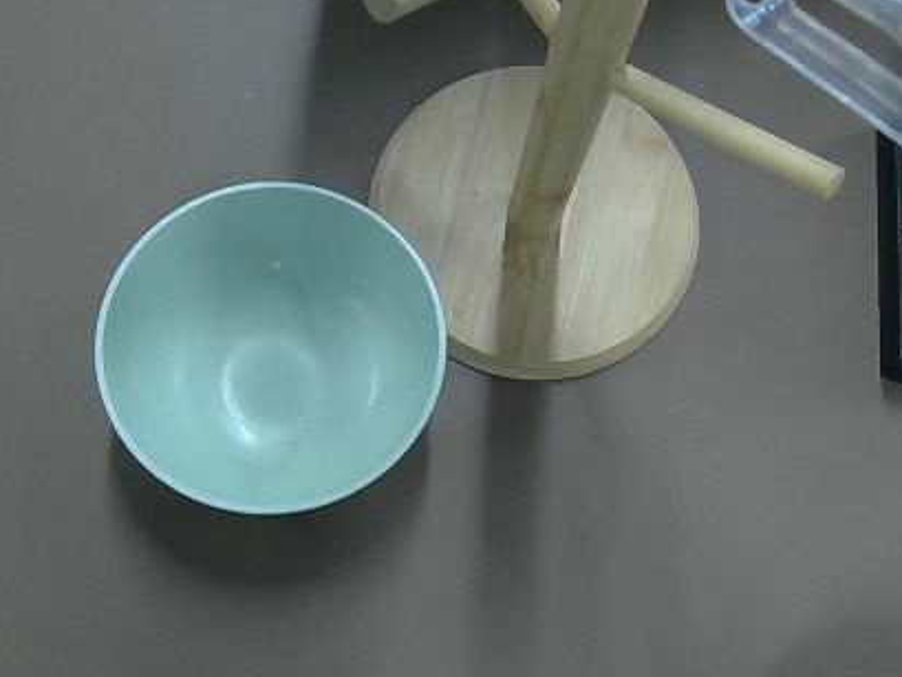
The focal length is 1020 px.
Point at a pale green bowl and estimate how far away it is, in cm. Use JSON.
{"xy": [272, 351], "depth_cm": 44.1}
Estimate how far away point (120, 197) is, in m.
0.466
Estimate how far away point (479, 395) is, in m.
0.450
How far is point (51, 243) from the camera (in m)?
0.460
